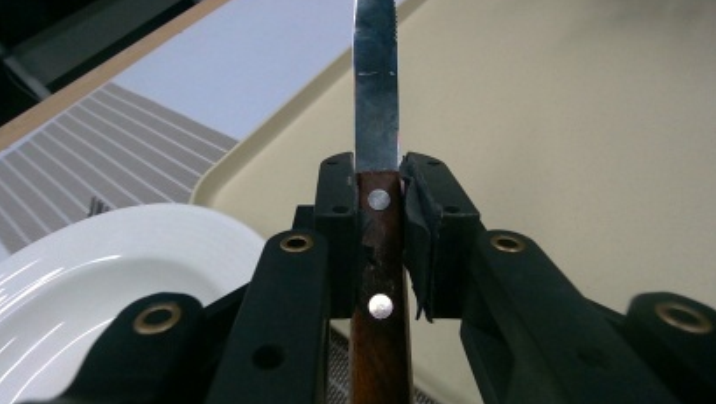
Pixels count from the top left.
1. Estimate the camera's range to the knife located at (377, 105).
10.5 centimeters.
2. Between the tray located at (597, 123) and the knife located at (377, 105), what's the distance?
18.0 centimeters.
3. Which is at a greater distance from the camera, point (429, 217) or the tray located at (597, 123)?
The tray located at (597, 123).
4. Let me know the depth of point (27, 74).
131.2 centimeters.
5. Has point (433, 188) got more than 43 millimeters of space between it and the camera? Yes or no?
Yes.
